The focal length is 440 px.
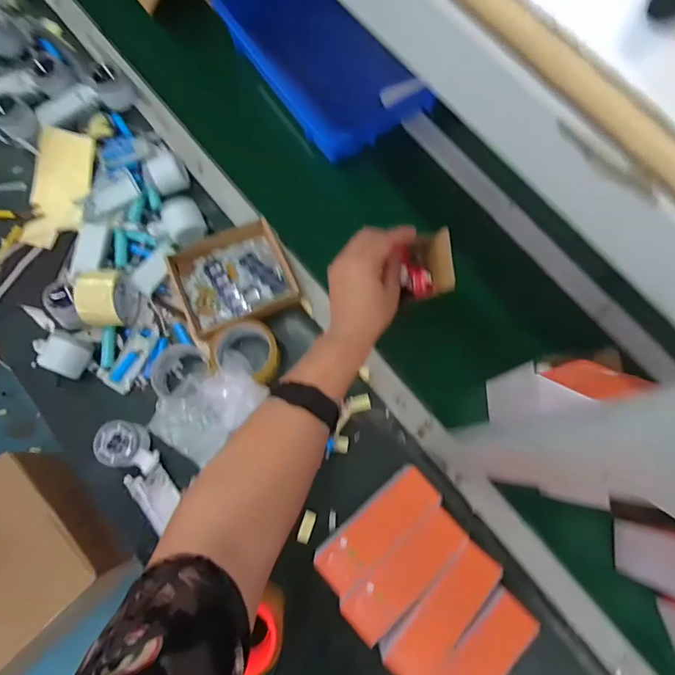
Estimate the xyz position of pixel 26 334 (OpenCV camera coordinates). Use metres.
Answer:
(-0.496, -0.004, 0.714)

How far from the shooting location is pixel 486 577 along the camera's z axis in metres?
0.55

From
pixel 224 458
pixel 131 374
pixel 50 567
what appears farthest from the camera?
pixel 50 567

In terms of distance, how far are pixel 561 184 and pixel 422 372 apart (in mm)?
618

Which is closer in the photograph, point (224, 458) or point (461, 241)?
point (224, 458)

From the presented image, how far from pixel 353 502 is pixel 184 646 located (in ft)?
1.31

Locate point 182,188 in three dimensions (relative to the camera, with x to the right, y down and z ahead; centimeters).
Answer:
(-25.4, -24.3, 73.3)

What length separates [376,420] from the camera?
660mm

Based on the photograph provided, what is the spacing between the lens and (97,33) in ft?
2.67

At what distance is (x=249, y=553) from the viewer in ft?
1.16

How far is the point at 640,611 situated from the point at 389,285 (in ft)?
1.95

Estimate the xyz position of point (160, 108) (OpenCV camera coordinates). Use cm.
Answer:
(-31.3, -40.4, 79.4)

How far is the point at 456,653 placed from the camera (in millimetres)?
522

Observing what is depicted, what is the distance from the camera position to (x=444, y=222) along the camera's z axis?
0.74m

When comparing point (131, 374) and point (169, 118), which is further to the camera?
point (169, 118)

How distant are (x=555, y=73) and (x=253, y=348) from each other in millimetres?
587

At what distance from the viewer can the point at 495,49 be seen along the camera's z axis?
6.91 inches

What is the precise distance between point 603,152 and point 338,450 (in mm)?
549

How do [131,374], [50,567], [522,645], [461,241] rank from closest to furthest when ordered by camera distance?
[522,645] → [131,374] → [461,241] → [50,567]

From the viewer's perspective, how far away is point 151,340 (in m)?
0.68

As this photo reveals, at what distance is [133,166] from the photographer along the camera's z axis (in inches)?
29.08

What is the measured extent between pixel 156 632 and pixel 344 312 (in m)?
0.30

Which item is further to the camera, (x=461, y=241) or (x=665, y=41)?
(x=461, y=241)
